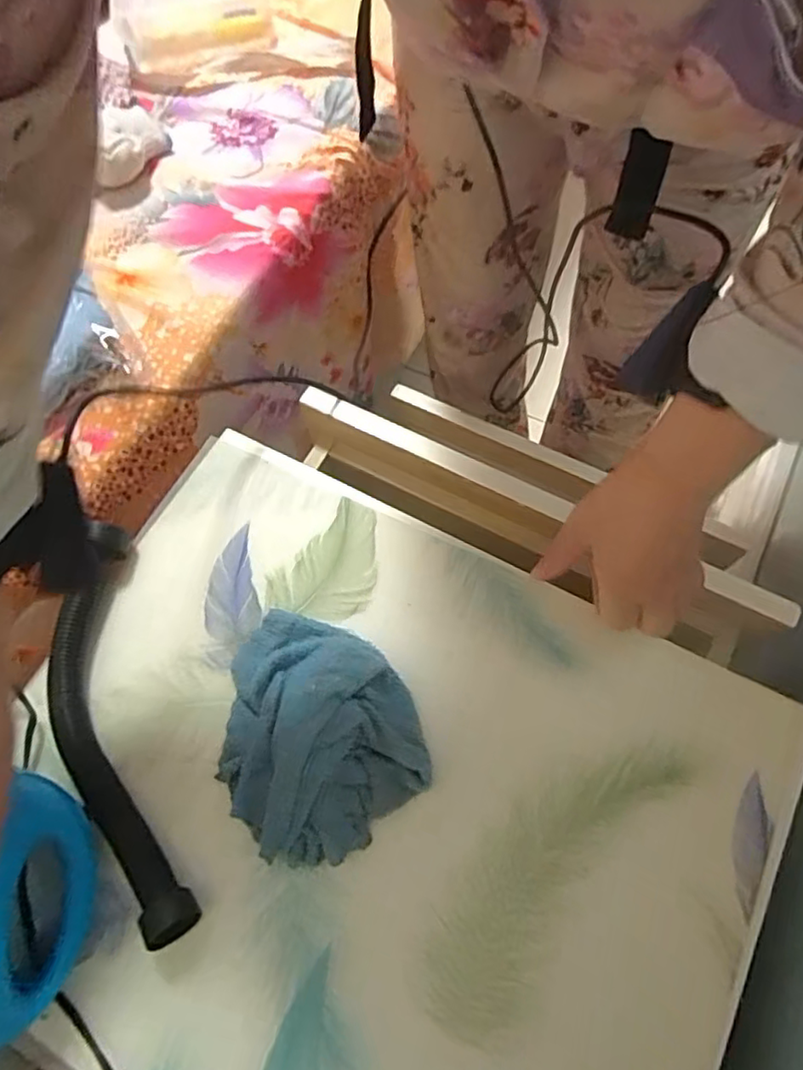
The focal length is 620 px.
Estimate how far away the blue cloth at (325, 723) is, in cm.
41.0
